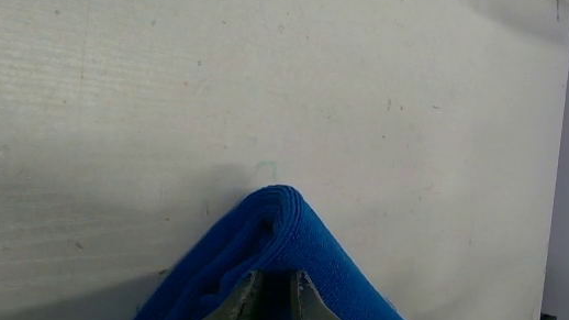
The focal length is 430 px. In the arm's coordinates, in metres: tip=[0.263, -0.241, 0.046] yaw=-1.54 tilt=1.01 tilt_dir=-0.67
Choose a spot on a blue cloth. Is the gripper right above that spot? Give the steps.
Blue cloth: at (274, 231)
Where the gripper would land: (263, 273)
Error right in the picture: about 0.011 m
Error up in the picture: about 0.013 m
Picture right, in the arm's axes = (cos(yaw), sin(yaw)) = (cos(-1.54), sin(-1.54)) = (0.031, -1.000)
Picture up, in the arm's axes = (-sin(yaw), cos(yaw)) = (1.000, 0.031)
Move = error right * picture right + error up * picture up = 0.011 * (0.031, -1.000) + 0.013 * (1.000, 0.031) = (0.013, -0.011) m
Goal = tip + move = (0.263, -0.241) + (0.013, -0.011) = (0.276, -0.252) m
Length of the move = sqrt(0.013^2 + (-0.011)^2) = 0.017 m
Lined up (within 0.02 m)? 0.017 < 0.02, so yes
